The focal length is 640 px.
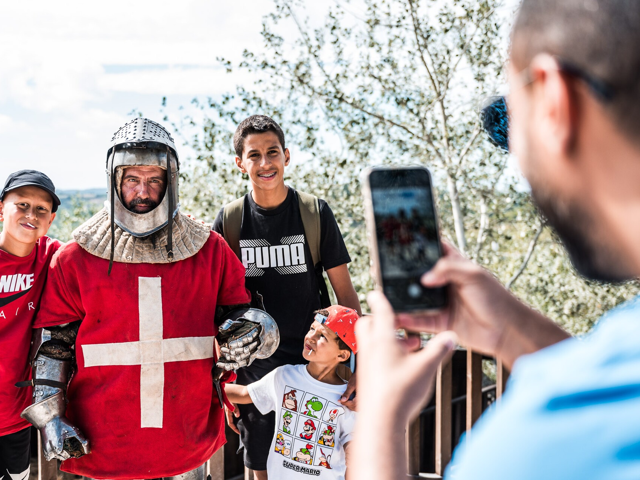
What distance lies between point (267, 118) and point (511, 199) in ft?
16.1

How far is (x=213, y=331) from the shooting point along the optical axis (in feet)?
8.33

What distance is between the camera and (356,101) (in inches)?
273

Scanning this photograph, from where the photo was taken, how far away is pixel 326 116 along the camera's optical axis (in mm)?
7169

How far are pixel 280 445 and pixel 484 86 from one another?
518 cm

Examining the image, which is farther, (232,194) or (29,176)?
(232,194)

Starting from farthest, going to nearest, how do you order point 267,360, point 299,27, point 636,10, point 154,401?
point 299,27, point 267,360, point 154,401, point 636,10

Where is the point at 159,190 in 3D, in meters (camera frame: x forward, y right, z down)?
(2.59, -0.66, -0.20)

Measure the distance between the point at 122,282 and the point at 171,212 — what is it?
350 millimetres

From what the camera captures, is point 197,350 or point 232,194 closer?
point 197,350

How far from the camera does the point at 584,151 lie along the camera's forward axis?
23.7 inches

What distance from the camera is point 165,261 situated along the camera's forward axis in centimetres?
246

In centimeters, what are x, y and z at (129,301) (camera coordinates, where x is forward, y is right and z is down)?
(239, -72, 23)

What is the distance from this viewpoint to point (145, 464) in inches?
94.4

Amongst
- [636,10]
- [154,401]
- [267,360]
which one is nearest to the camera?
[636,10]

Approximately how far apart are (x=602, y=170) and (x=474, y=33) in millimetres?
6526

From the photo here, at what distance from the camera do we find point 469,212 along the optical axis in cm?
851

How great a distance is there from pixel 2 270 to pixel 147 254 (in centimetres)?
63

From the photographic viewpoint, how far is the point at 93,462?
2.38 meters

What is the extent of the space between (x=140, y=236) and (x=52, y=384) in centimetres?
64

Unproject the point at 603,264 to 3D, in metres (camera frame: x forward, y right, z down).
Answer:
(0.63, 0.27, 0.02)

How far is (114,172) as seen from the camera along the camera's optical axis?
2.53 metres

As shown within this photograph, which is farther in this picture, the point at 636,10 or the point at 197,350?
the point at 197,350
